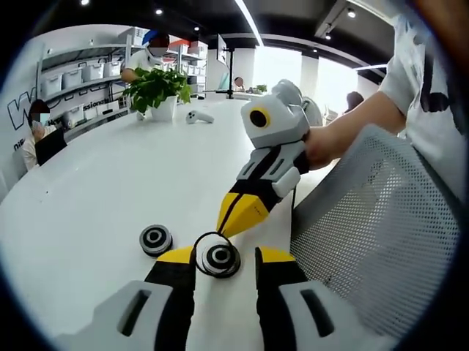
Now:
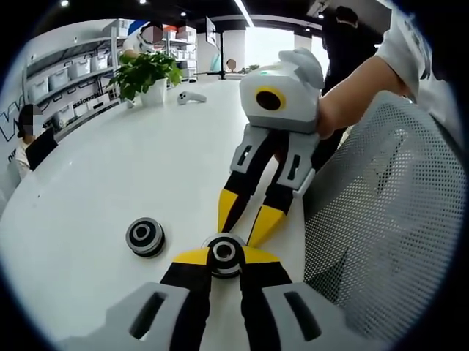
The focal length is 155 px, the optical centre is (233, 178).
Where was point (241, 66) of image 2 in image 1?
[249, 86]
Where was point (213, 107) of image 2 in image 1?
[220, 127]
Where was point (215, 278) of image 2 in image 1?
[213, 277]
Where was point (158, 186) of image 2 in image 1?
[168, 198]
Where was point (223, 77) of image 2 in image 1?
[230, 96]
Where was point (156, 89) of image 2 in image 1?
[167, 105]
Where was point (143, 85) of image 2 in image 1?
[155, 101]
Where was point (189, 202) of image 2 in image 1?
[195, 215]
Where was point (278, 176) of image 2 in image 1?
moved
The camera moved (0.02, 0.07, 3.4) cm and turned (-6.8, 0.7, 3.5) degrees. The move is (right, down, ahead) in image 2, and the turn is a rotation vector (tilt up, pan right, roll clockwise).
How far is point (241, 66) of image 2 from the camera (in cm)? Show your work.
In image 1: (249, 86)
Lens distortion: too large to triangulate
Depth ≈ 409.0 cm
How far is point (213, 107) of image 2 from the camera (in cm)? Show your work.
In image 1: (220, 127)
Lens distortion: too large to triangulate
Depth ≈ 52.3 cm
